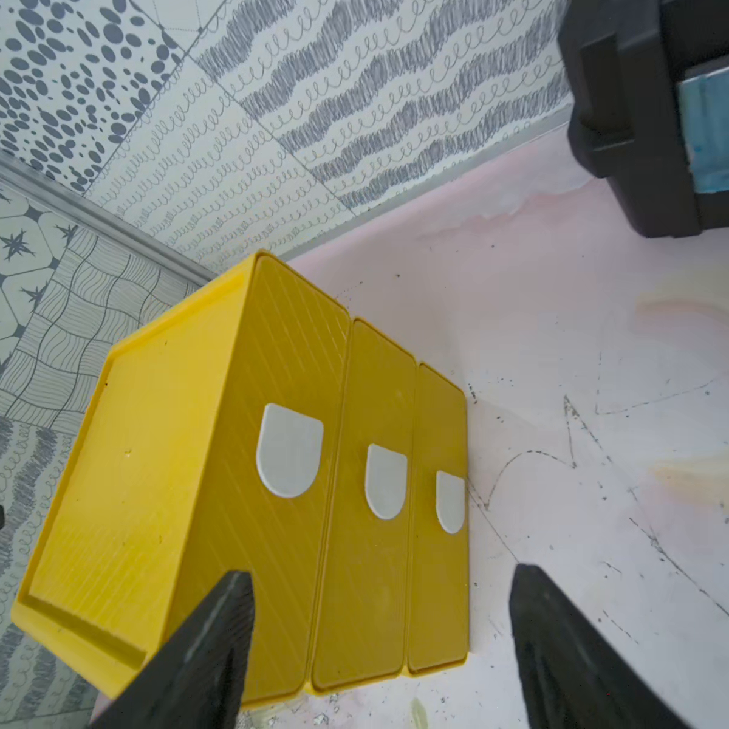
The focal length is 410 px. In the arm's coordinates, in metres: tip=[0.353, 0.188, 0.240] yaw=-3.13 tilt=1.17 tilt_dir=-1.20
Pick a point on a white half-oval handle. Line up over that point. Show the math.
White half-oval handle: at (291, 431)
Going straight down, the gripper lands at: (619, 622)
Offset right in the picture ~ -0.081 m
Offset up in the picture ~ 0.070 m
Picture right, in the arm's axes = (cos(yaw), sin(yaw)) = (cos(-3.13), sin(-3.13)) = (-1.000, -0.012)
Picture up, in the arm's axes = (-sin(yaw), cos(yaw)) = (0.012, -1.000)
Move = offset right * picture right + offset up * picture up = -0.081 * (-1.000, -0.012) + 0.070 * (0.012, -1.000) = (0.082, -0.069) m
New position = tip + move = (0.353, 0.188) + (0.082, -0.069) = (0.435, 0.119) m
Length of the move = sqrt(0.082**2 + (-0.069)**2) = 0.107 m
Lined up to begin with (within 0.02 m)? 0.107 >= 0.02, so no
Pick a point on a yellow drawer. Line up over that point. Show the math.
Yellow drawer: at (364, 568)
Going straight down, the gripper lands at: (619, 622)
Offset right in the picture ~ -0.092 m
Offset up in the picture ~ 0.021 m
Picture right, in the arm's axes = (cos(yaw), sin(yaw)) = (cos(-3.13), sin(-3.13)) = (-1.000, -0.012)
Picture up, in the arm's axes = (-sin(yaw), cos(yaw)) = (0.012, -1.000)
Move = offset right * picture right + offset up * picture up = -0.092 * (-1.000, -0.012) + 0.021 * (0.012, -1.000) = (0.092, -0.020) m
New position = tip + move = (0.353, 0.188) + (0.092, -0.020) = (0.445, 0.168) m
Length of the move = sqrt(0.092**2 + (-0.020)**2) = 0.094 m
Lined up to begin with (within 0.02 m)? 0.094 >= 0.02, so no
